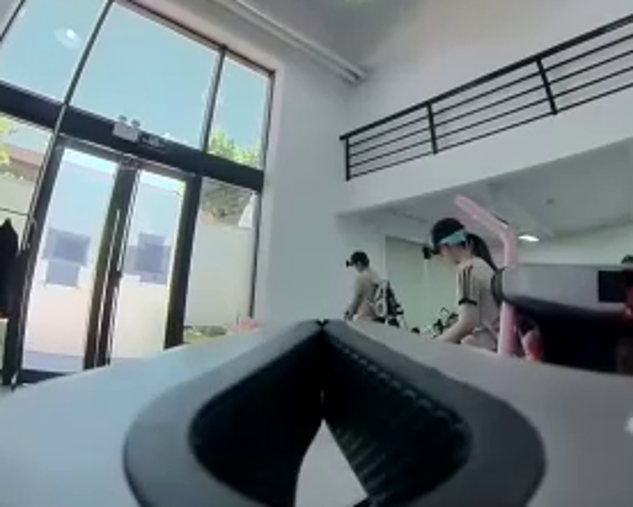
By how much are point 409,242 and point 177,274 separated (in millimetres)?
4198

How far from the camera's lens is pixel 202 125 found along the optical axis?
3956 millimetres

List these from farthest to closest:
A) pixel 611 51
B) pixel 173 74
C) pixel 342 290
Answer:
pixel 342 290 → pixel 173 74 → pixel 611 51

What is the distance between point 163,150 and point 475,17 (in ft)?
14.127

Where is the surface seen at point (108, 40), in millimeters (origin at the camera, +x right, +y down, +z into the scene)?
(-2412, -2269, 3061)

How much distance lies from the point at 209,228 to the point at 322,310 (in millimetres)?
1851

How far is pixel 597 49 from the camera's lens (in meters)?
2.593

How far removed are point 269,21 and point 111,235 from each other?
333.2 centimetres

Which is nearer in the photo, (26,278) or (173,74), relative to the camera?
(26,278)

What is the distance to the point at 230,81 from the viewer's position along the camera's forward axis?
4254mm

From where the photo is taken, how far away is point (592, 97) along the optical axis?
2.679 meters

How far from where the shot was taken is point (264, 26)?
3973 millimetres

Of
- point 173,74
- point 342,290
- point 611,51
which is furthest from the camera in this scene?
point 342,290

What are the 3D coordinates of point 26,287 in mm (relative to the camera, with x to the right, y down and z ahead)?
(-2551, 452, 2653)

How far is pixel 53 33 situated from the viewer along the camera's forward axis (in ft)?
8.579

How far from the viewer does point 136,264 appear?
3.408m

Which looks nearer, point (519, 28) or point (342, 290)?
point (519, 28)

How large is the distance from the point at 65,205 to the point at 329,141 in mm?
3606

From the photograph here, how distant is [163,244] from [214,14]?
2953 millimetres

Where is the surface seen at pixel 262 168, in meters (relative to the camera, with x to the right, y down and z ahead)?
(-0.739, -1.127, 4.548)

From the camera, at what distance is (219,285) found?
4041mm

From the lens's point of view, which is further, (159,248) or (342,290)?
(342,290)

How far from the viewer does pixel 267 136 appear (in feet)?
14.959
